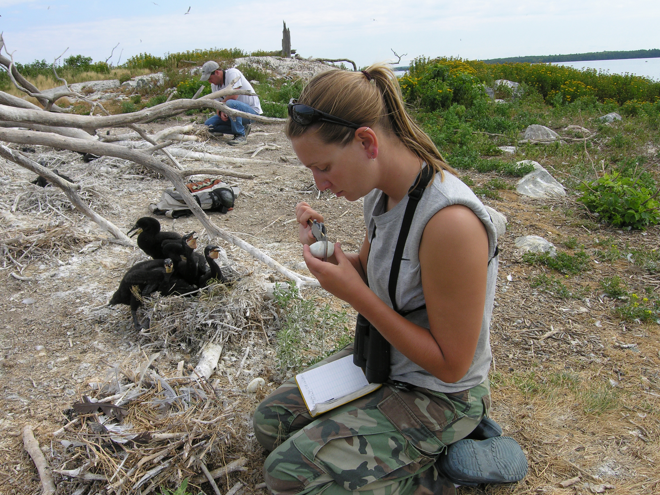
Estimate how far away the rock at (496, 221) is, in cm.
477.5
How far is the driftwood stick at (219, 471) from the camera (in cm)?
224.0
